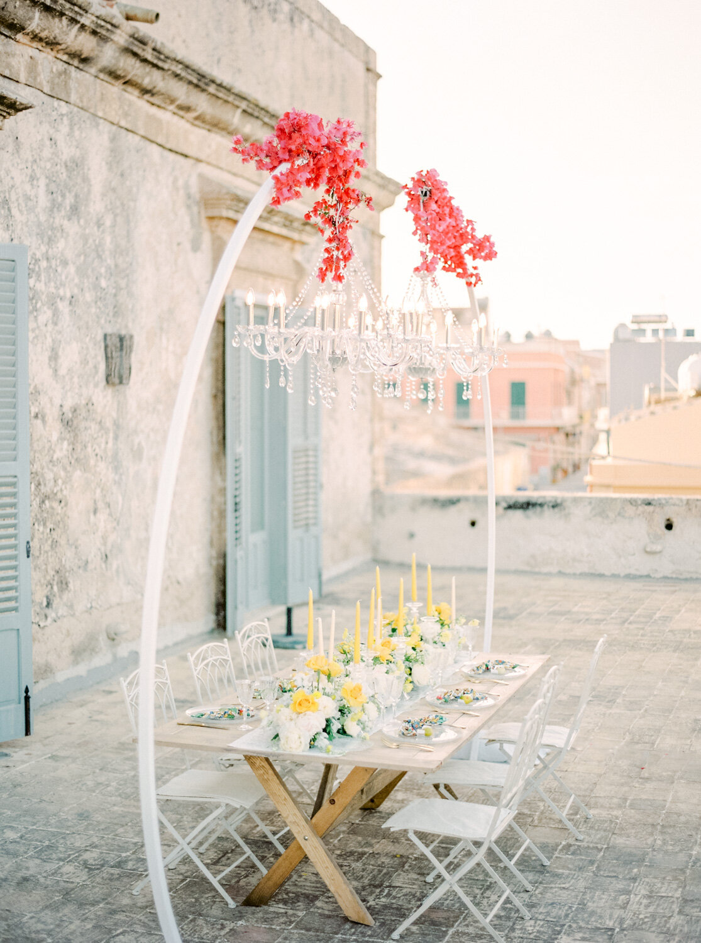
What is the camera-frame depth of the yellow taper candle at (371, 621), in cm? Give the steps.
Edge pixels: (374, 589), (370, 648)
Actual span across the line of sight ≈ 25.8 cm
Apparent span = √((374 − 370)² + (648 − 589)²) = 59 px
Focal length ≈ 1040 px
Distance = focal length × actual span / apparent span = 1040 × 25.8 / 59 = 454.8 cm
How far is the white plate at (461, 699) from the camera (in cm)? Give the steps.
Edge pixels: (428, 703), (497, 696)
Actual span across the line of sight ≈ 28.3 cm
Apparent span = √((497 − 428)² + (703 − 696)²) = 69 px
Distance = focal length × actual span / apparent span = 1040 × 28.3 / 69 = 426.6 cm
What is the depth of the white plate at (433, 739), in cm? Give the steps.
Edge pixels: (382, 729), (462, 734)
Actual span across the line of sight ≈ 29.8 cm
Apparent span = √((462 − 382)² + (734 − 729)²) = 80 px
Distance = focal length × actual span / apparent span = 1040 × 29.8 / 80 = 387.4 cm
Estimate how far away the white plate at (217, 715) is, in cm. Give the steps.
Edge pixels: (190, 718), (259, 712)
Actual span across the line of sight ≈ 27.1 cm
Apparent span = √((259 − 190)² + (718 − 712)²) = 69 px
Distance = focal length × actual span / apparent span = 1040 × 27.1 / 69 = 408.5 cm
